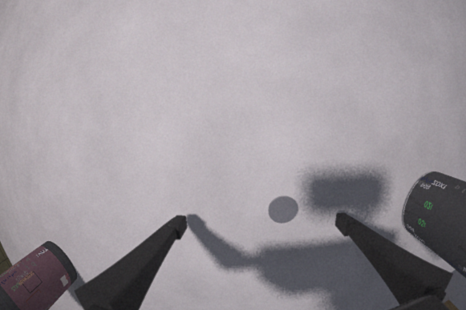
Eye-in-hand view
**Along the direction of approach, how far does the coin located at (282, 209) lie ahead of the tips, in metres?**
0.011 metres.

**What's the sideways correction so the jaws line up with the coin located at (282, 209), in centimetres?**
1.5 centimetres right.

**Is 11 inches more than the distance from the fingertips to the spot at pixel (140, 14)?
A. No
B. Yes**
B. Yes

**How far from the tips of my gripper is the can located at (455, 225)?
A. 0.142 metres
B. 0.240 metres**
A. 0.142 metres

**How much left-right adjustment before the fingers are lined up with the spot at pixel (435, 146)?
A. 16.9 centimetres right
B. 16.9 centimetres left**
A. 16.9 centimetres right

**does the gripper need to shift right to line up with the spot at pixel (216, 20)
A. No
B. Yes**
A. No

